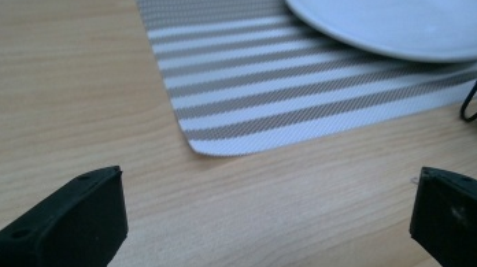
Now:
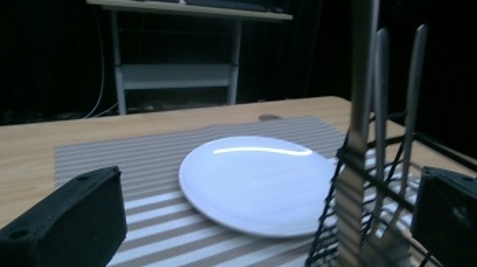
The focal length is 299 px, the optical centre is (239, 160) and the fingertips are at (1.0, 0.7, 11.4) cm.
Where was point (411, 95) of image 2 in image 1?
out of view
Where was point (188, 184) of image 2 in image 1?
[302, 5]
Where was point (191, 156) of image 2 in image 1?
out of view
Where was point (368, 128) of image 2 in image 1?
out of view
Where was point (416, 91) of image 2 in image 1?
out of view
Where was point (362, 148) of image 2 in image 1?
out of view
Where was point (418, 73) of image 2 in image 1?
out of view
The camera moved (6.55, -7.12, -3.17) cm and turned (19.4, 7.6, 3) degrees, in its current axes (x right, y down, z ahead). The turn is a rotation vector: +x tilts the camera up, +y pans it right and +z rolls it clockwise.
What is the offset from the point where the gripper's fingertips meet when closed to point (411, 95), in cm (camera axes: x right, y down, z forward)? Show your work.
In image 1: out of view, so can't triangulate
Estimated depth ≈ 19.1 cm
Right of the camera ≈ 11.2 cm
Down from the camera ≈ -4.3 cm
Offset = (right, down, depth) − fingertips = (11.2, -4.3, 19.1) − (1.0, 0.7, 11.4) = (10.2, -5.0, 7.7) cm
Between the fingers? no
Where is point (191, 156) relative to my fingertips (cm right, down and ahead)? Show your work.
In image 1: out of view, so can't triangulate
Estimated depth ≈ 37.4 cm
Right of the camera = (x − centre x) × depth ÷ focal length = (191 − 239) × 37.4 ÷ 299 = -6.0 cm
Down from the camera = (y − centre y) × depth ÷ focal length = (156 − 160) × 37.4 ÷ 299 = -0.5 cm
Offset = (right, down, depth) − fingertips = (-6.0, -0.5, 37.4) − (1.0, 0.7, 11.4) = (-7.0, -1.2, 26.0) cm
Between the fingers? no
